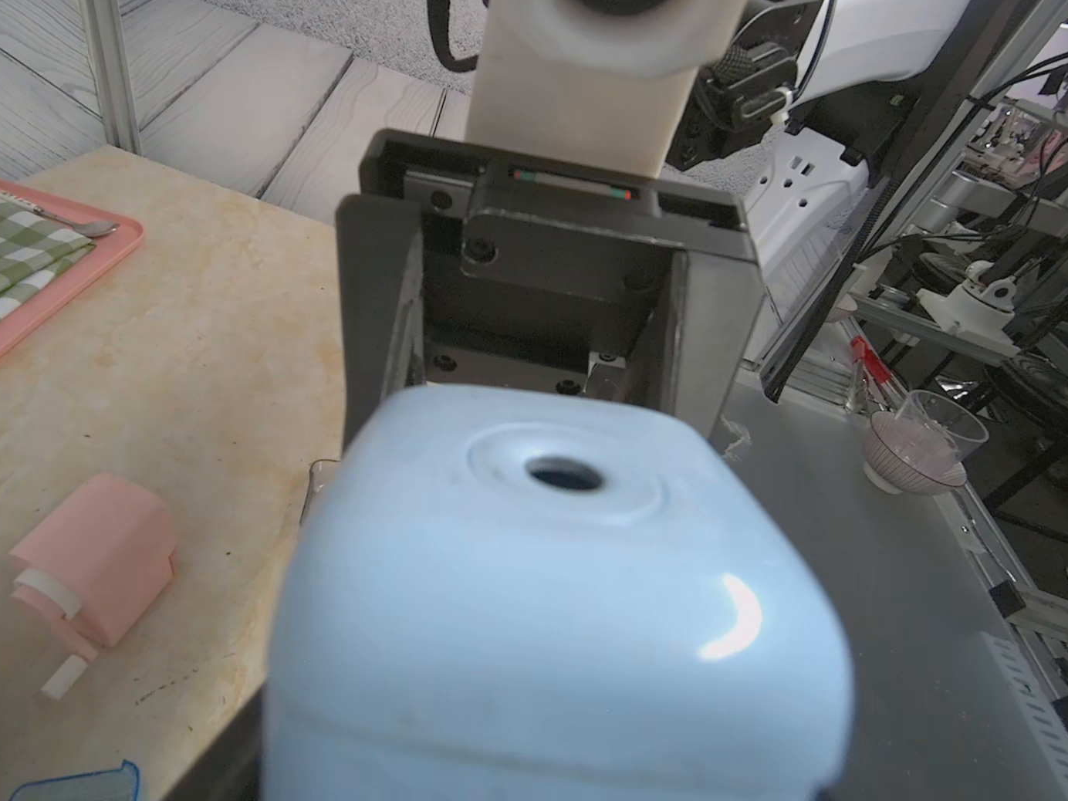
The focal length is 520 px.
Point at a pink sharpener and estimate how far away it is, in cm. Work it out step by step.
Location: (101, 563)
Edges: (36, 526), (132, 626)
Span in pixels = √((132 − 36)² + (626 − 526)²) = 139 px
Physical span ≈ 8.1 cm
Distance from the camera = focal length × physical span / span in pixels = 520 × 8.1 / 139 = 30.3 cm
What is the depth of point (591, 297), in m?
0.13
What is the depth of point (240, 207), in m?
0.71
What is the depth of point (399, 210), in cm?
11.6
